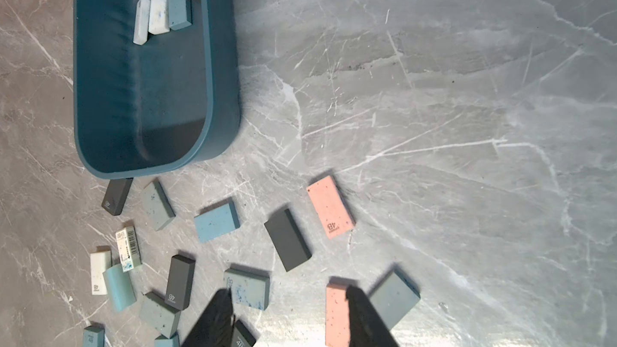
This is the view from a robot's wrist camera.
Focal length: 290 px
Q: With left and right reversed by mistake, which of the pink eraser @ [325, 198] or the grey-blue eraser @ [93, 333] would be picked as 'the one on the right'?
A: The grey-blue eraser
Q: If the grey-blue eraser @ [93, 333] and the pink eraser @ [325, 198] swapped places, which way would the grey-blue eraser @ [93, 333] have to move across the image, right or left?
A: Right
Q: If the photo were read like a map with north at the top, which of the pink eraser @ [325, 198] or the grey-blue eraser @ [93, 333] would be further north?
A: The pink eraser
